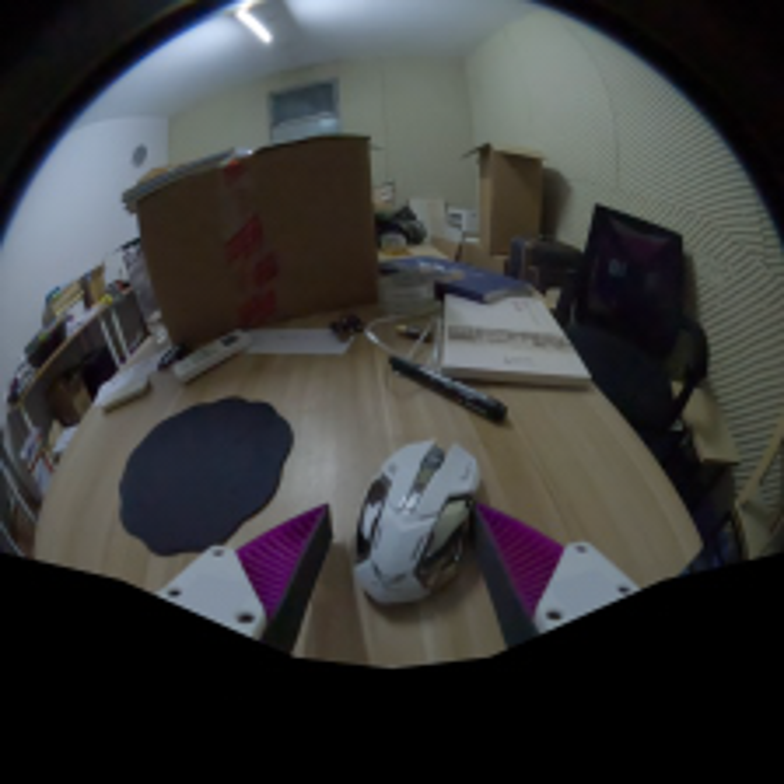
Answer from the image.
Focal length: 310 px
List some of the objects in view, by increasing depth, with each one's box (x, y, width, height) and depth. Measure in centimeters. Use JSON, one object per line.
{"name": "white computer mouse", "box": [354, 441, 126, 165], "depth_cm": 13.7}
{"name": "black mouse pad", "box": [119, 399, 175, 157], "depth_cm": 24.3}
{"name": "black marker pen", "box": [388, 357, 120, 67], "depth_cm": 30.3}
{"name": "white book", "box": [441, 294, 151, 91], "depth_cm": 36.9}
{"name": "cardboard box", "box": [136, 136, 242, 210], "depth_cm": 41.2}
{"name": "white remote control", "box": [172, 329, 76, 53], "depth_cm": 41.7}
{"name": "white paper sheet", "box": [245, 329, 105, 28], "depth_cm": 45.0}
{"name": "blue book", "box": [378, 256, 154, 48], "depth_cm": 53.7}
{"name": "clear plastic container", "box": [382, 234, 24, 22], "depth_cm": 89.2}
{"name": "black office chair", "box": [504, 234, 80, 60], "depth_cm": 146.7}
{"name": "cardboard box", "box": [466, 144, 76, 112], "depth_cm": 151.3}
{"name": "cardboard box", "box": [458, 238, 50, 35], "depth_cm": 215.6}

